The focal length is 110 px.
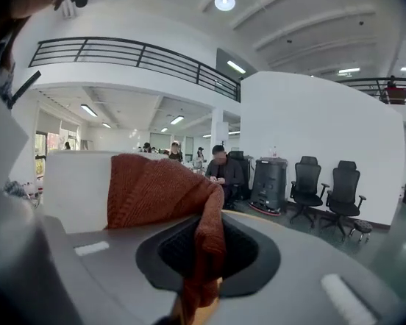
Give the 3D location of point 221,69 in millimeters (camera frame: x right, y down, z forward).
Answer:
(590, -3216, 3079)

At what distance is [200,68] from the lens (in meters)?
2.456

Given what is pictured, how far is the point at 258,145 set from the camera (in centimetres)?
230.8

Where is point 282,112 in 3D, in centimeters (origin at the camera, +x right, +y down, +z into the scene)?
(167.3, -106.7, 186.2)

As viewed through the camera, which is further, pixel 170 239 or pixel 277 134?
pixel 277 134

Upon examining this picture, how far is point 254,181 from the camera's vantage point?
1.964 m

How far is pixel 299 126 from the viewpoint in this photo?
5.288 feet

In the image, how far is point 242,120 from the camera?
2726mm

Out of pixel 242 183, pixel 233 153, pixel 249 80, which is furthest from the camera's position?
pixel 249 80

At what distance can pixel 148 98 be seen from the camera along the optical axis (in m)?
2.469

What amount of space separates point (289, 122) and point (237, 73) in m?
2.992

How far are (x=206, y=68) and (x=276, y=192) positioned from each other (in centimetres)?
346.6

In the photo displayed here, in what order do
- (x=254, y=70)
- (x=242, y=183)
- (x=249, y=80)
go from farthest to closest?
(x=254, y=70) → (x=249, y=80) → (x=242, y=183)

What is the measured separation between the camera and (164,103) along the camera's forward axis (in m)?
2.780

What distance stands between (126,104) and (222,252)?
3.864 meters

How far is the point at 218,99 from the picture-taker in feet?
8.566

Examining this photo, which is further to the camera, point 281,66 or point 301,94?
point 281,66

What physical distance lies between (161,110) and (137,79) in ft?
4.901

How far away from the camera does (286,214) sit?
1.512 meters

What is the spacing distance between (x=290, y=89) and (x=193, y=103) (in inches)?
88.60

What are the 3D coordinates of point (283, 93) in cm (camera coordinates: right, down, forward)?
(175.2, -152.1, 181.8)

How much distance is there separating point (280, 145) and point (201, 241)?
7.988 feet

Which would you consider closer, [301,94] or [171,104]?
[301,94]
